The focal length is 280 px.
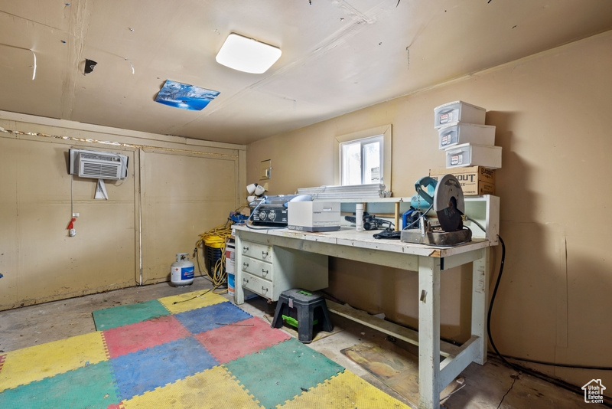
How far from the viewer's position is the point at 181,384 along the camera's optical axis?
1831 millimetres

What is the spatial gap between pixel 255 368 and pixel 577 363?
2095mm

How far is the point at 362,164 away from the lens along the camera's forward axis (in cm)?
308

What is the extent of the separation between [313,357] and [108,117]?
3.48m

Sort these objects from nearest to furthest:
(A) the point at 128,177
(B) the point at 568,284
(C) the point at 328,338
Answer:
(B) the point at 568,284 < (C) the point at 328,338 < (A) the point at 128,177

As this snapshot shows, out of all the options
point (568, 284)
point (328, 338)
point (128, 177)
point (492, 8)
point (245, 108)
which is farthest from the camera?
point (128, 177)

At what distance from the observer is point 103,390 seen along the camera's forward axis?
1.78 metres

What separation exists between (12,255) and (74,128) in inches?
64.8

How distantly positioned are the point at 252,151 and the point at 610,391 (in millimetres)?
4631

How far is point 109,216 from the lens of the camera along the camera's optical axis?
383 centimetres

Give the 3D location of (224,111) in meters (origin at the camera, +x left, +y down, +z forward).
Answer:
(0.92, -1.05, 3.15)

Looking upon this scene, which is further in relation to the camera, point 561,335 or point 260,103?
point 260,103

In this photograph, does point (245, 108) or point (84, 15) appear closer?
point (84, 15)

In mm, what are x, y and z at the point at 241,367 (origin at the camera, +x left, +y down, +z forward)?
(467, 1174, 2018)

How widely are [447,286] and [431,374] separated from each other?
0.98m

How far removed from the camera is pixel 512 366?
6.57 ft

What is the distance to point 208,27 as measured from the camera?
161 cm

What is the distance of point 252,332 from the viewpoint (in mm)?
2566

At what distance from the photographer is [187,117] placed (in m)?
3.37

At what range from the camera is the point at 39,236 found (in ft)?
11.1

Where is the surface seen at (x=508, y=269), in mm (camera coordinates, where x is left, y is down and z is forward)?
(-1479, 473, 2043)

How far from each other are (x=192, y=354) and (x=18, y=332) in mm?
1871

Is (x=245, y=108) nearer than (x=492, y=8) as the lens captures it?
No
